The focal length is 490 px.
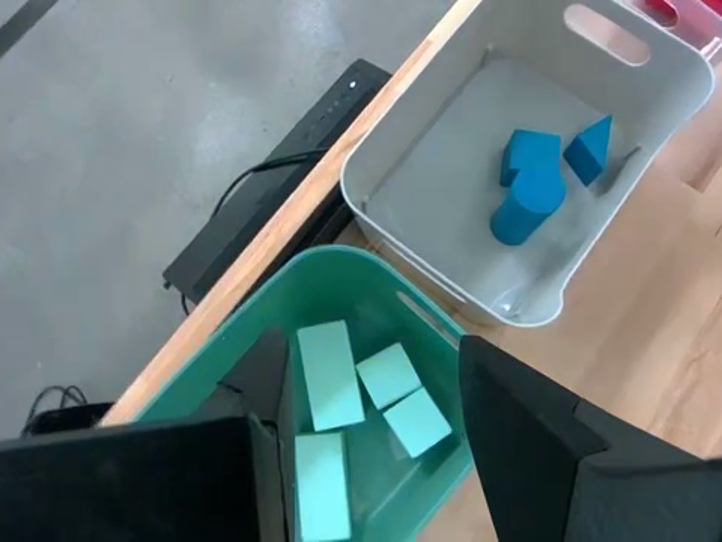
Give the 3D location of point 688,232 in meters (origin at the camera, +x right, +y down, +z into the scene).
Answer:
(0.223, -0.026, 0.325)

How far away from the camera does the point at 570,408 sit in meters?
0.071

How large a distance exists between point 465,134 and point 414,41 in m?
1.096

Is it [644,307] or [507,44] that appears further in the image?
[507,44]

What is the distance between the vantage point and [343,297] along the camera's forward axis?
1.007 feet

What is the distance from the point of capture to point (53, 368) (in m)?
1.172

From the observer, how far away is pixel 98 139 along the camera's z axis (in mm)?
1289

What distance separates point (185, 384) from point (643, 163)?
0.293 metres

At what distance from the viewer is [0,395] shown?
1.168m

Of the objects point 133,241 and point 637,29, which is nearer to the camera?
point 637,29

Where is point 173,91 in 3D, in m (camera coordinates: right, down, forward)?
(-0.499, -0.479, 1.307)

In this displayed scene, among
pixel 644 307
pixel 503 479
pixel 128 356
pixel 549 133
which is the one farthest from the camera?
pixel 128 356

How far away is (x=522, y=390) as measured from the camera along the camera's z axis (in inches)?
3.01

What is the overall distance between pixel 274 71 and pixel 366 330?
45.87 inches

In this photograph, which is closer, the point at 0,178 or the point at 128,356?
the point at 128,356

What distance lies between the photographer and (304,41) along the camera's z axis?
4.337 feet

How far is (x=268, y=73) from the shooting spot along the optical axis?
1.306m

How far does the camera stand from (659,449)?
6.0cm

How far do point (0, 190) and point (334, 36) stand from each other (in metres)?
0.964

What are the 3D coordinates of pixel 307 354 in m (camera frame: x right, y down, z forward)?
(-0.031, 0.049, 0.286)

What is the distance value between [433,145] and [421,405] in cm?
17.8

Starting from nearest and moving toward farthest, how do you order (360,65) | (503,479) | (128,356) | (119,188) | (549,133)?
(503,479) < (549,133) < (360,65) < (128,356) < (119,188)

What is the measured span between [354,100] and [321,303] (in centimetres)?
54.5
